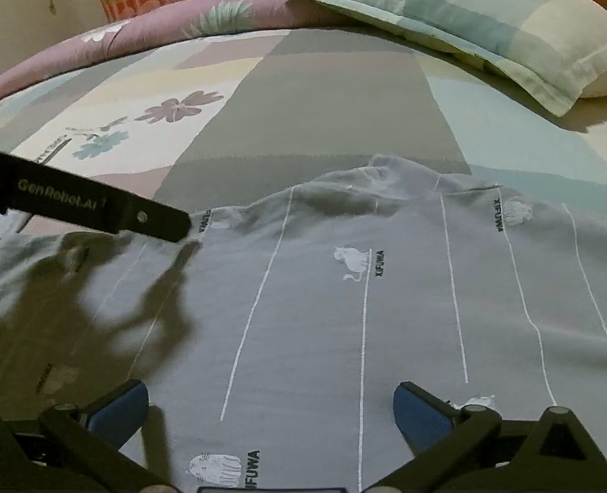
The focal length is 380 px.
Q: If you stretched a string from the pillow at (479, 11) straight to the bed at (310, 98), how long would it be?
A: 303mm
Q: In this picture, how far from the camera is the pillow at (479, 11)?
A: 429mm
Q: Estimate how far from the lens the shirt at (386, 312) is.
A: 176mm
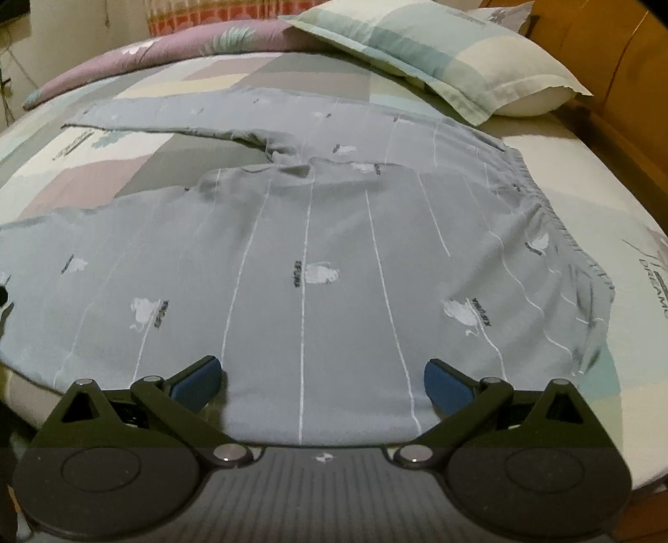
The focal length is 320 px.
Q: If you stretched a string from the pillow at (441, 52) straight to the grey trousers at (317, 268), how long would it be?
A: 460mm
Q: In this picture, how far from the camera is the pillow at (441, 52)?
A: 407mm
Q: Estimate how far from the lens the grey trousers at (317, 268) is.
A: 192mm
